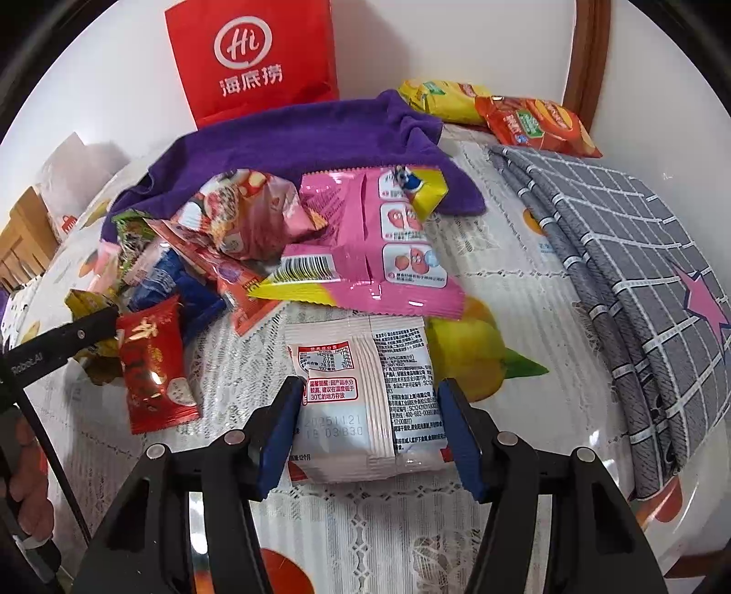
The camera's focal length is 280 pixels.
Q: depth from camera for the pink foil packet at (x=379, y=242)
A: 120 mm from the camera.
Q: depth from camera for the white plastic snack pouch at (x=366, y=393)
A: 107 mm from the camera.
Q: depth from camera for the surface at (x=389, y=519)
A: 96 mm from the camera.
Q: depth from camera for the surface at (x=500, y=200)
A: 217 mm from the camera.
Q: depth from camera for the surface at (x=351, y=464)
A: 94 mm from the camera.
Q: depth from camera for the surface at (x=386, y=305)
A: 132 mm from the camera.
